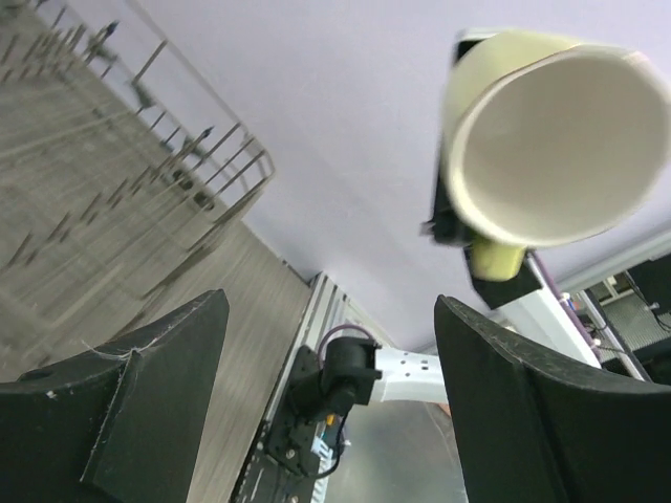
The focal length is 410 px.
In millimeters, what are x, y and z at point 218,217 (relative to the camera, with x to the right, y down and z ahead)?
(-202, -61, 707)

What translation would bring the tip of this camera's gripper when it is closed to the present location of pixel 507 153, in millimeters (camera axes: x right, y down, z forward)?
(86, -66, 50)

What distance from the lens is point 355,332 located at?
0.840 meters

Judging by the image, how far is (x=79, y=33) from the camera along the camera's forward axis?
654 millimetres

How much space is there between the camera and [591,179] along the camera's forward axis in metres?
0.179

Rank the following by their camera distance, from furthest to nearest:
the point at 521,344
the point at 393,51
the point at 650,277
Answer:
the point at 650,277 > the point at 393,51 > the point at 521,344

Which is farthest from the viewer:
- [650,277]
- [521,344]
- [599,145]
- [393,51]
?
[650,277]

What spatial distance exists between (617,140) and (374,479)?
0.635 m

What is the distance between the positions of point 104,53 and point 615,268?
97.4cm

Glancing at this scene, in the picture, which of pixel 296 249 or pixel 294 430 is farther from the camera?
pixel 296 249

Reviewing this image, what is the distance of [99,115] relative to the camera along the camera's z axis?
0.611 meters

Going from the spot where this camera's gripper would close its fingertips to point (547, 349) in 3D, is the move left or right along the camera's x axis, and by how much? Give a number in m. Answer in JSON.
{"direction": "right", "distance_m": 0.050}

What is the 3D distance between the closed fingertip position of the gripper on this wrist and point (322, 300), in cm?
66.6

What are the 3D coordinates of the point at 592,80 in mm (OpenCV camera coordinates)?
(96, -65, 151)

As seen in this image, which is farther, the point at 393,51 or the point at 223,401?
the point at 393,51

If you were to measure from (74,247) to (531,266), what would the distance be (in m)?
0.499

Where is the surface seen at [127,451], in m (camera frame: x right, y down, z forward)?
(-0.040, 0.038, 0.078)

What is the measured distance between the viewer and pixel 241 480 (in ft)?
1.569

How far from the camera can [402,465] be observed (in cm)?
72.1

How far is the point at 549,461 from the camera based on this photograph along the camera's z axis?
0.232 ft

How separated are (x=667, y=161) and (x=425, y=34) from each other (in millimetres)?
553

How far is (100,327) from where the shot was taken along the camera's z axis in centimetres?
44.8

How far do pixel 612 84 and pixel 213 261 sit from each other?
57.6 centimetres

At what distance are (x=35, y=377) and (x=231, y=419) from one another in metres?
0.486

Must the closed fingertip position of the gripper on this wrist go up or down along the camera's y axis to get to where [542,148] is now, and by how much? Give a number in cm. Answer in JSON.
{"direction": "up", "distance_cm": 6.6}

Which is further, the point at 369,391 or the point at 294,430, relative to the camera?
the point at 294,430

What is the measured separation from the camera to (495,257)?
21.2 cm
